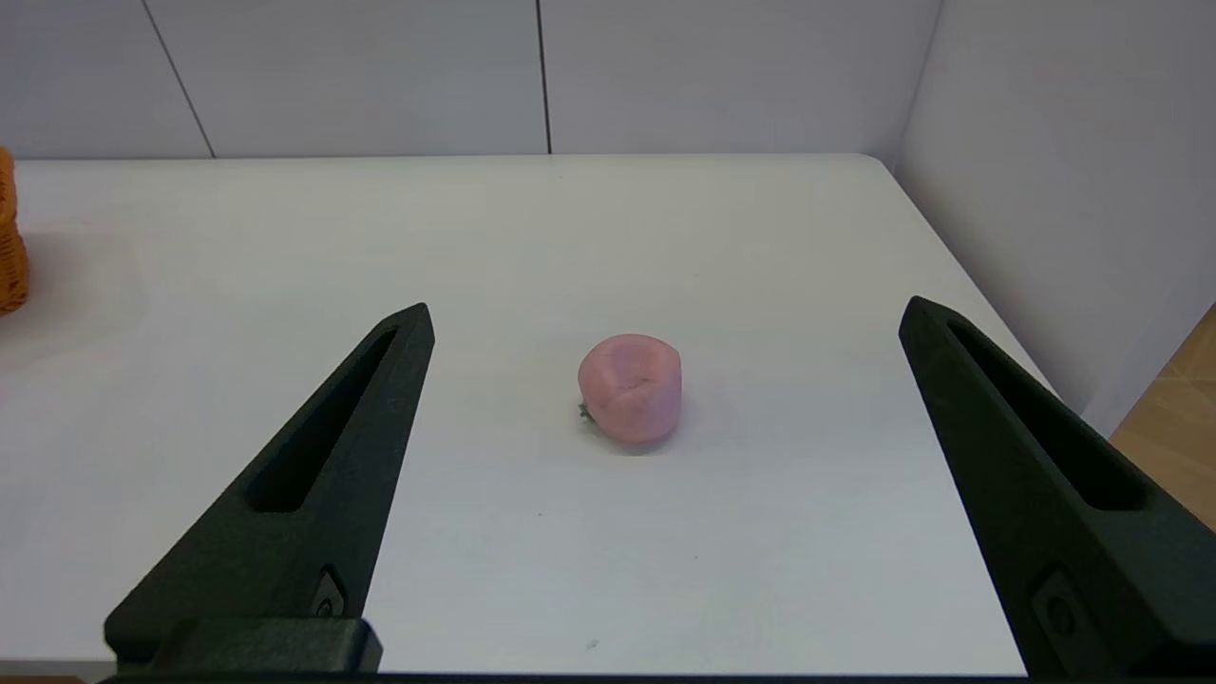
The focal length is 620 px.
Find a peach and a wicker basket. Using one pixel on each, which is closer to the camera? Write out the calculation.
Peach: at (631, 364), depth ≈ 35.4 cm
Wicker basket: at (14, 262), depth ≈ 48.4 cm
Depths: 35.4 < 48.4
Closer to the camera: peach
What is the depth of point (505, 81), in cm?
66.4
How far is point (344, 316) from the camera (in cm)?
48.2
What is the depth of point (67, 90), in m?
0.70
